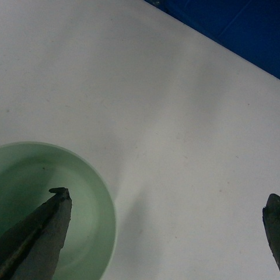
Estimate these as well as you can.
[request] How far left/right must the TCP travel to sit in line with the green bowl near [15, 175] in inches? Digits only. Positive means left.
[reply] 4.6
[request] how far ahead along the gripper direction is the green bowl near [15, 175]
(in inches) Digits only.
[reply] 2.8
